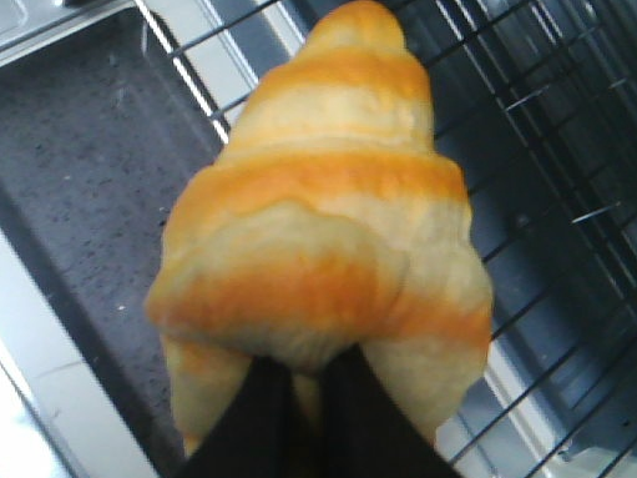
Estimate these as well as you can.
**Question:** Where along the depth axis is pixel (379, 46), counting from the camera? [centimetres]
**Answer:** Roughly 13.7 centimetres.

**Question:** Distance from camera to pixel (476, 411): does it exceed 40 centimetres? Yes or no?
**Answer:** No.

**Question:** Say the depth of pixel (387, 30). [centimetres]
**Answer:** Roughly 14.1 centimetres.

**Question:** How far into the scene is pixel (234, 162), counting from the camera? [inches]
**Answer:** Roughly 4.9 inches.

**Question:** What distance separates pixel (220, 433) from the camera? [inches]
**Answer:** Roughly 3.3 inches.

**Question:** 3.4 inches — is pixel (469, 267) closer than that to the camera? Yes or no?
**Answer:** No.

